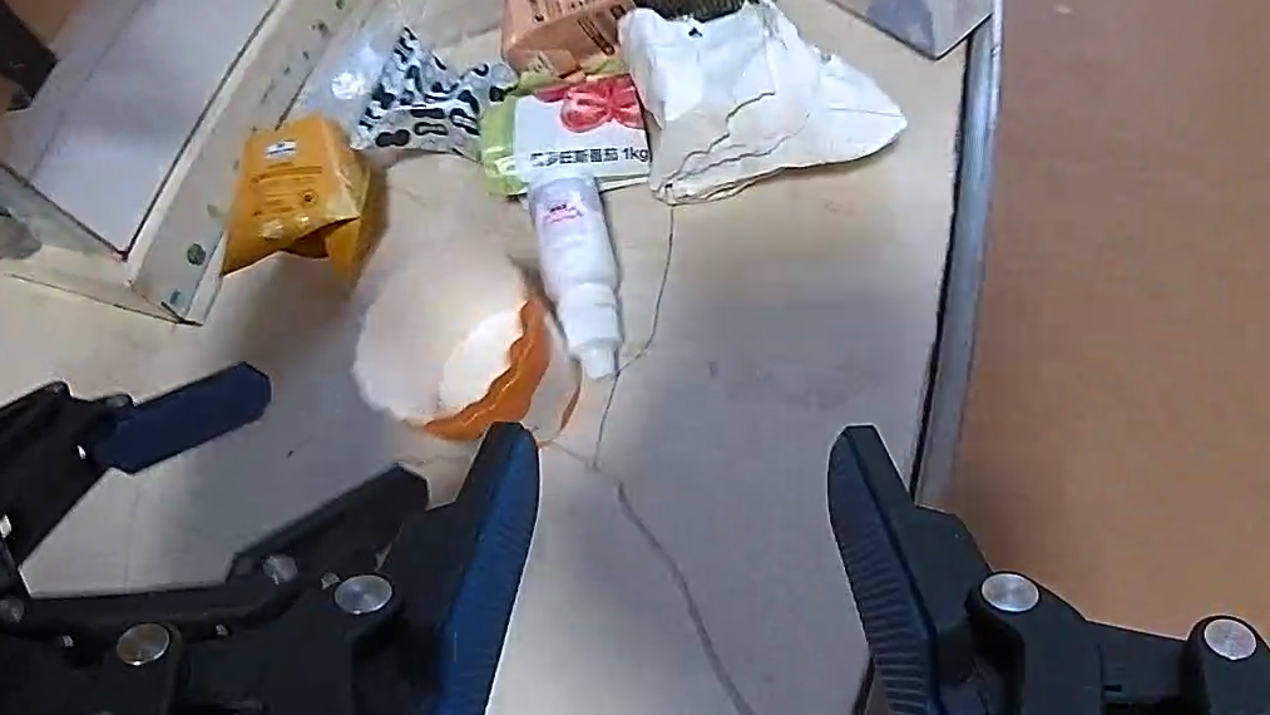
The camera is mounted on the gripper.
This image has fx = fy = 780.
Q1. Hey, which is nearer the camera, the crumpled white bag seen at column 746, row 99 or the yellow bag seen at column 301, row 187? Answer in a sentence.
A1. Weighing the crumpled white bag seen at column 746, row 99 against the yellow bag seen at column 301, row 187 for camera distance, the nearer is the crumpled white bag.

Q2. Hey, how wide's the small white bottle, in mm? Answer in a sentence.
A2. The real-world width of the small white bottle is close to 25 millimeters.

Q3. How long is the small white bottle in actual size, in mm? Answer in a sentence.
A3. Measured along its longest side, the small white bottle is about 67 millimeters.

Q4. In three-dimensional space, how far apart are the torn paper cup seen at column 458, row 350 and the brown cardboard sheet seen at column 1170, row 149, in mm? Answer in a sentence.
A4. The direct distance between the torn paper cup and the brown cardboard sheet works out to 246 millimeters.

